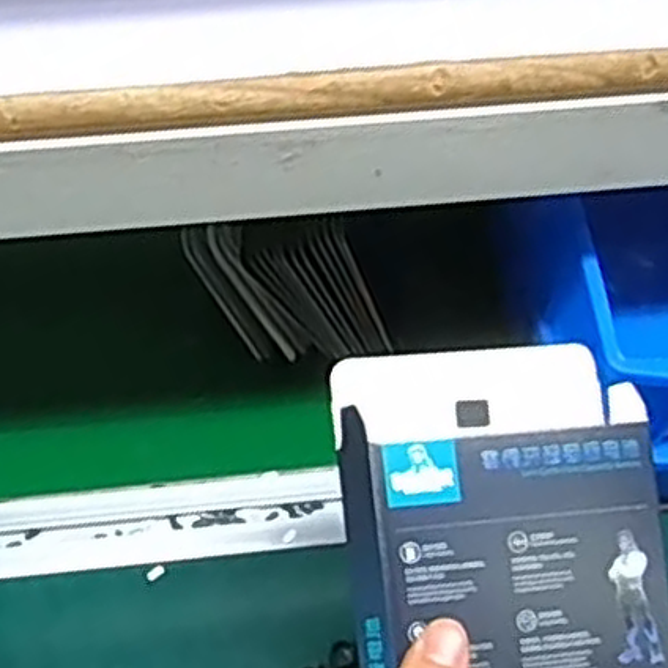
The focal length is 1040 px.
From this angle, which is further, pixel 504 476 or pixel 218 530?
pixel 218 530

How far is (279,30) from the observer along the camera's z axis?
1.154ft

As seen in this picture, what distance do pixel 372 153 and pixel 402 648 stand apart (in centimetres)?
16.2

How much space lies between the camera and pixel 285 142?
0.346 meters

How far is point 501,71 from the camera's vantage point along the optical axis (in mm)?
342

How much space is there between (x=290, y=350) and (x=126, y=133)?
0.718 feet

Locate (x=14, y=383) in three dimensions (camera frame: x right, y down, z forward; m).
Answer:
(-0.193, 0.030, 0.619)

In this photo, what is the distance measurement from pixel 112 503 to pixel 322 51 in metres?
0.253

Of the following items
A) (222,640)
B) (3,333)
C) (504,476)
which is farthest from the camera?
(3,333)

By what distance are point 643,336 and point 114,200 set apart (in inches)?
10.25

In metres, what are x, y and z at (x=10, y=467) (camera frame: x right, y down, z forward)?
(-0.198, 0.081, 0.621)

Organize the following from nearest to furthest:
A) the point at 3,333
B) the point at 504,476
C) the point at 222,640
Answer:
the point at 504,476 → the point at 222,640 → the point at 3,333

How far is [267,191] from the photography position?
0.353 meters

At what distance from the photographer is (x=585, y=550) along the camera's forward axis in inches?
13.27

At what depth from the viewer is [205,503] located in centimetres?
50.1

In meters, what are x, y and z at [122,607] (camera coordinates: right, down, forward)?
(-0.095, 0.123, 0.453)

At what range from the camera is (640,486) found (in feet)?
1.134

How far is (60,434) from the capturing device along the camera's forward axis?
2.078ft

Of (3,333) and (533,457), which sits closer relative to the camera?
(533,457)

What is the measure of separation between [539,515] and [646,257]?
0.225m

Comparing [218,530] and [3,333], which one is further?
[3,333]

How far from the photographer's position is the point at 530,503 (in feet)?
1.104

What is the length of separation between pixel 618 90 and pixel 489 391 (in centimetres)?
10.3
